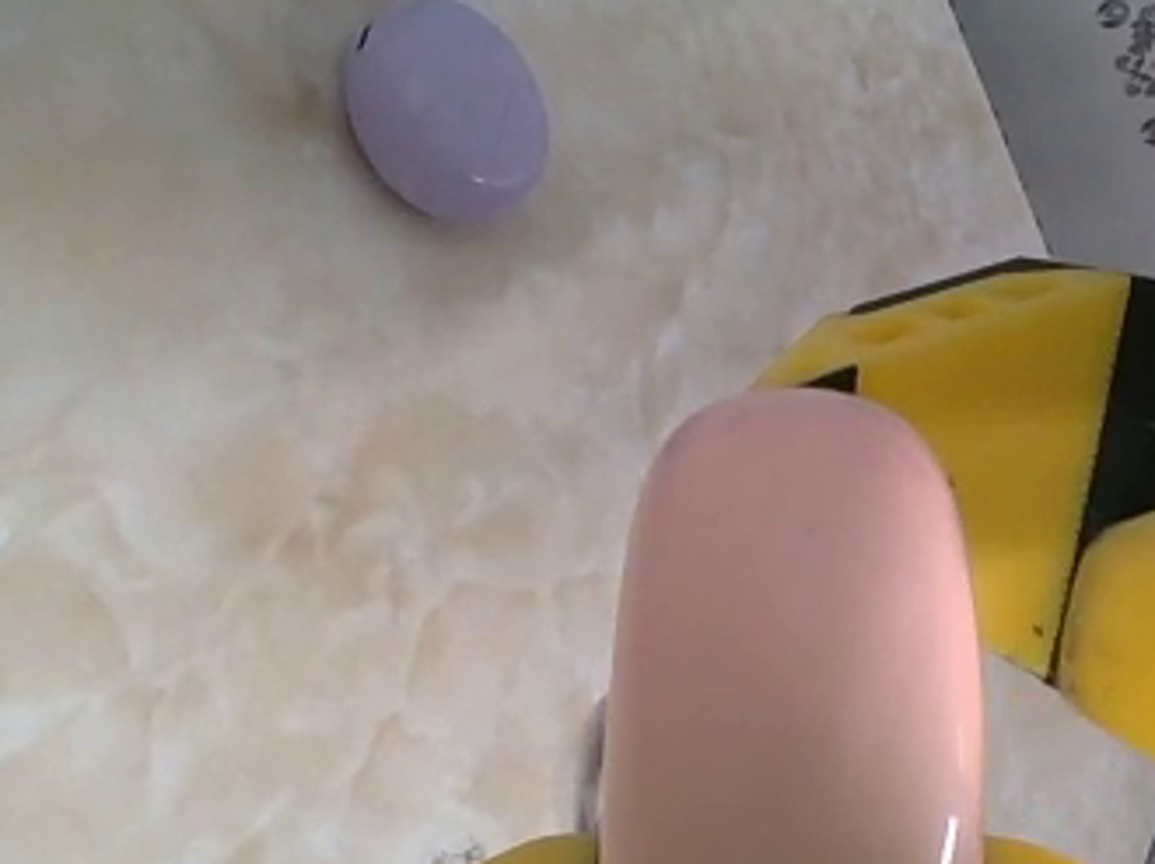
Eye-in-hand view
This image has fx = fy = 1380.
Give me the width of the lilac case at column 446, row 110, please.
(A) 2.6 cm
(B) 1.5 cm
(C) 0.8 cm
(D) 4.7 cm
(D) 4.7 cm
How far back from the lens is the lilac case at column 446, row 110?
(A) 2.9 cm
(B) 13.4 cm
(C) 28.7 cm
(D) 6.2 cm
(C) 28.7 cm
